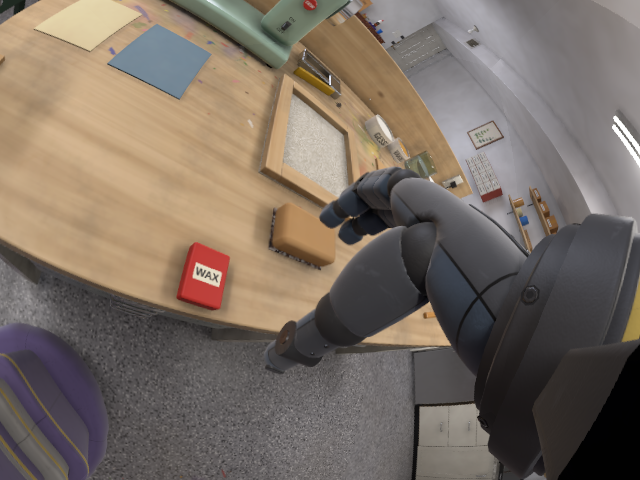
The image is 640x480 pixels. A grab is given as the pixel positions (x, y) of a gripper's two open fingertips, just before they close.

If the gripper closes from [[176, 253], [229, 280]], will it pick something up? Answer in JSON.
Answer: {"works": true}

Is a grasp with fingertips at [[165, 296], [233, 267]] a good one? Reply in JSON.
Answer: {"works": true}

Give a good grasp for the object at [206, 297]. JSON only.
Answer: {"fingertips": [[172, 267], [227, 287]]}

